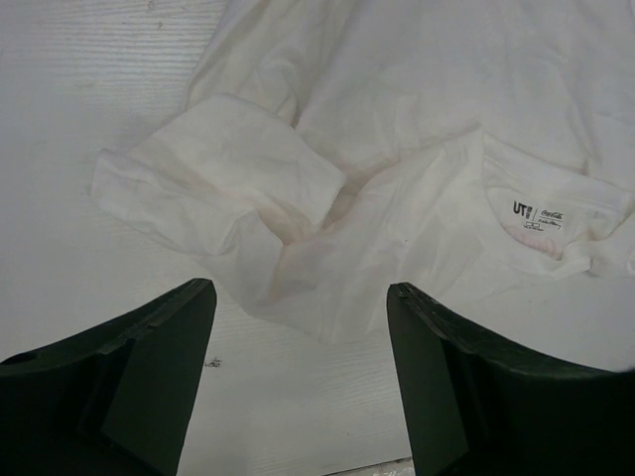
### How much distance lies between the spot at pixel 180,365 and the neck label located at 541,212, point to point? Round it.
Approx. 32 cm.

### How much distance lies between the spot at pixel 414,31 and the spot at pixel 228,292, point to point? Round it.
Approx. 23 cm.

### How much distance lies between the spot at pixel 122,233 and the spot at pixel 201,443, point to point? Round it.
Approx. 19 cm.

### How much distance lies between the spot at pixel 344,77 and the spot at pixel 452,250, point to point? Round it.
Approx. 16 cm.

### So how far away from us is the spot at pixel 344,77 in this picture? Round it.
Approx. 24 cm.

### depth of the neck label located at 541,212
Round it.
Approx. 33 cm.

